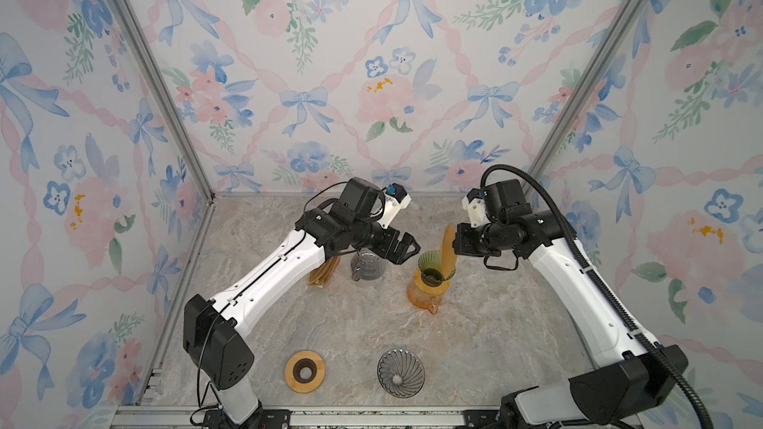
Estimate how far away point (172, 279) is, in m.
1.039
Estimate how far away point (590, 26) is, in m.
0.847
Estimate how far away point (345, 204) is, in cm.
58.9
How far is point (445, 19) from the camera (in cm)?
84.1
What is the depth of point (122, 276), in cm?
78.1
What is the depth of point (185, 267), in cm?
109.2
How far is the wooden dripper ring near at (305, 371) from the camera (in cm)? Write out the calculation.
Physical size: about 10.2 cm
Edges: (285, 371), (325, 371)
Size in pixels = 325 - 285 = 40 px
Focal length: about 330 px
Distance = focal length * physical size / size in pixels = 330 * 10.2 / 40 = 84.1 cm
